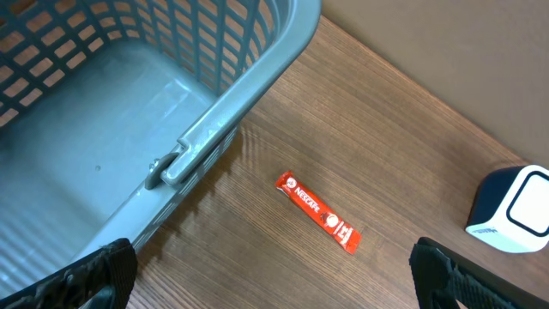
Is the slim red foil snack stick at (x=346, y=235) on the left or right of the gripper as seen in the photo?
right
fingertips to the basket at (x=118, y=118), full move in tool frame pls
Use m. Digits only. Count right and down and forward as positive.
(-0.219, 0.052, 0.298)
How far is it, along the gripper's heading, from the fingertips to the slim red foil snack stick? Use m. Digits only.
0.251
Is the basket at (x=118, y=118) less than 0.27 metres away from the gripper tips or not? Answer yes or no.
no
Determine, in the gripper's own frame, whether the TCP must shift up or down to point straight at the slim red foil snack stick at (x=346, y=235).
down
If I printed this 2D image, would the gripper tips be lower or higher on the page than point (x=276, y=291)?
higher
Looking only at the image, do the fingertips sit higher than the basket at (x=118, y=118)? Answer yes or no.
no
